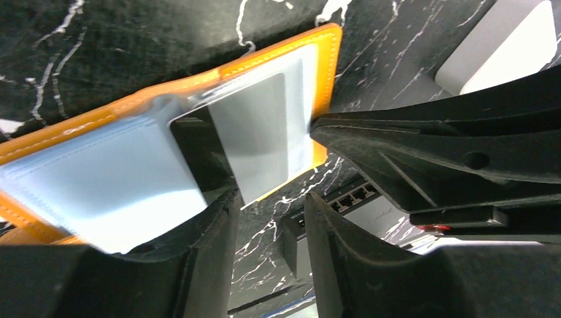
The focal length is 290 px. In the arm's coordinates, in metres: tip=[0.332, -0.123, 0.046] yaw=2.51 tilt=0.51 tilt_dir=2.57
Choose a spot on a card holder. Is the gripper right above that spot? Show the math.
Card holder: pixel (100, 188)
Going straight down, the gripper lands at: (254, 170)
Error right in the image ≈ -0.068 m
Error up in the image ≈ 0.031 m (as if seen from straight overhead; perspective puts the point's pixel below the landing spot)
Image right, in the arm's axes = (cos(yaw), sin(yaw)) = (cos(2.51), sin(2.51)) = (-0.807, 0.590)
Image up, in the arm's axes = (-sin(yaw), cos(yaw)) = (-0.590, -0.807)
Move = error right × image right + error up × image up = -0.068 × (-0.807, 0.590) + 0.031 × (-0.590, -0.807) = (0.037, -0.065) m
Target = tip + move = (0.332, -0.123) + (0.037, -0.065) = (0.369, -0.188) m
Distance to move = √(0.037² + (-0.065)²) = 0.075 m
Lined up (within 0.02 m)? 0.075 ≥ 0.02, so no
